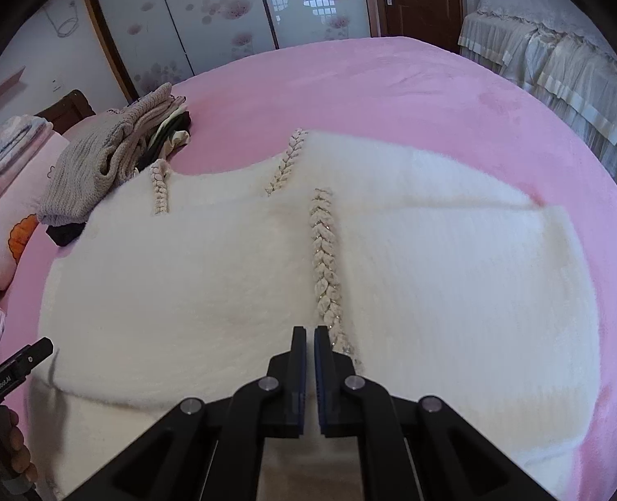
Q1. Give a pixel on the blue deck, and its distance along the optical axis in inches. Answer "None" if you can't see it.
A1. None

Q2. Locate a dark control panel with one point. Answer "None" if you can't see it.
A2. None

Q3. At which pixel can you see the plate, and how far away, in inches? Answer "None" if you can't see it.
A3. None

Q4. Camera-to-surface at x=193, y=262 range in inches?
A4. 6.6 inches

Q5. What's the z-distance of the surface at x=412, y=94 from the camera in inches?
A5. 12.5 inches

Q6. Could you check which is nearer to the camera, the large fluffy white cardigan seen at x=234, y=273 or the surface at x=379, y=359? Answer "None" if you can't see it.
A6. The surface at x=379, y=359

